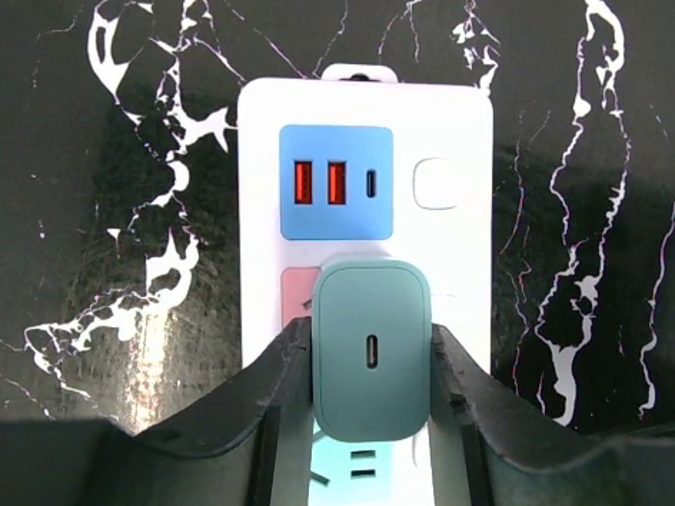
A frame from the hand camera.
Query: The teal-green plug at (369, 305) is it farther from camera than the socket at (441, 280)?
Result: no
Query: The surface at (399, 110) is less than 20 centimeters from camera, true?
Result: yes
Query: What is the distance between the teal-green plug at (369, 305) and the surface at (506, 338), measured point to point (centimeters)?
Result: 9.9 centimeters or so.
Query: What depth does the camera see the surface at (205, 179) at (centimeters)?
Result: The surface at (205, 179) sits about 19.4 centimeters away.
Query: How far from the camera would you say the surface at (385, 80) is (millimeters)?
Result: I'd say 199 millimeters.
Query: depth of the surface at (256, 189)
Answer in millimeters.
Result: About 167 millimeters from the camera.
